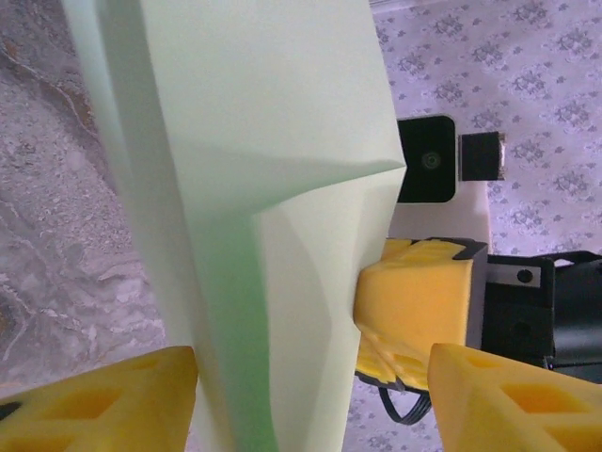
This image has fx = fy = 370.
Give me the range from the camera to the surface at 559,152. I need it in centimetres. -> 60.4 centimetres
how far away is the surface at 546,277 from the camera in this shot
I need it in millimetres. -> 157 millimetres
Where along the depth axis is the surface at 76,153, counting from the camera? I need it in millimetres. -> 217 millimetres
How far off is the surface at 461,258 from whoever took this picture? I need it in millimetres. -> 116 millimetres
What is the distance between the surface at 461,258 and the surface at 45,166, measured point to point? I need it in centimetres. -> 21.3 centimetres
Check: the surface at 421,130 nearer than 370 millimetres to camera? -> Yes
